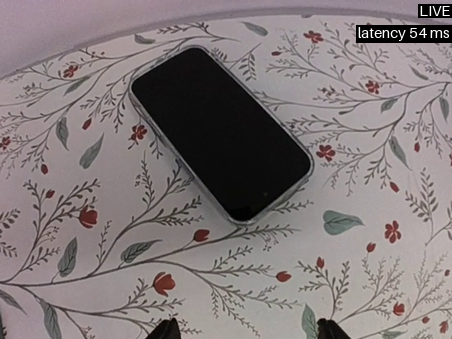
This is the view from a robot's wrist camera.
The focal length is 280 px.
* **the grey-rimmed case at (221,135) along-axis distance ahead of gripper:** 12.8 cm
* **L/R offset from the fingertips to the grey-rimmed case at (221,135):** left 1.9 cm
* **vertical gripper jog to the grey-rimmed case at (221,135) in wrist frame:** up 4.1 cm
